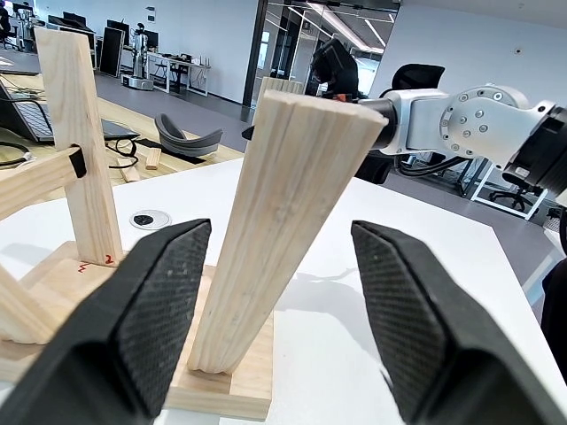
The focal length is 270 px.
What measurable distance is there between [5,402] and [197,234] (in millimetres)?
54

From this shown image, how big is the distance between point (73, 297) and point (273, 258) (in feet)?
0.646

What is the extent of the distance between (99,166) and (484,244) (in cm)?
75.9

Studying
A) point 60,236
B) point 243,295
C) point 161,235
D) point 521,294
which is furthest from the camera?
point 521,294

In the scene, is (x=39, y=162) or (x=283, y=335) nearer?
(x=39, y=162)

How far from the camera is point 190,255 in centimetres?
8.2

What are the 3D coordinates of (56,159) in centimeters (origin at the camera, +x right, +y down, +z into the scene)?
(-14.9, -3.9, 17.7)

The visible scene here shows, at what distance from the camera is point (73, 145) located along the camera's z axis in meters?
0.196

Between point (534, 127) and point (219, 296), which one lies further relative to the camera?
point (534, 127)

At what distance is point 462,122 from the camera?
23.8 cm

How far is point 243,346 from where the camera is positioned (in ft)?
0.527

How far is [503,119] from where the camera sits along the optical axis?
0.222 m

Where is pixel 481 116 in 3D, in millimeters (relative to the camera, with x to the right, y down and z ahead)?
(170, -87, 229)

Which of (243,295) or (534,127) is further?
(534,127)

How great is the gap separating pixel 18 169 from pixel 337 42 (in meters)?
0.262

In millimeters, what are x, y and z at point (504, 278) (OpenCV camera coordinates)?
(431, 115, 520)

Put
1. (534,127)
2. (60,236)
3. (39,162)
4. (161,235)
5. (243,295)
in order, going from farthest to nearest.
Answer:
1. (60,236)
2. (534,127)
3. (39,162)
4. (243,295)
5. (161,235)

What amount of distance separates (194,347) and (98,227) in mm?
139

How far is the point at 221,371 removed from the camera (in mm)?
188

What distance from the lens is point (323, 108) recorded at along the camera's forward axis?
0.082 metres

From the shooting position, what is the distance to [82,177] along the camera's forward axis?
0.205 meters

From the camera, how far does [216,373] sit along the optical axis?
190 millimetres

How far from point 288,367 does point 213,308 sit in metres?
0.145
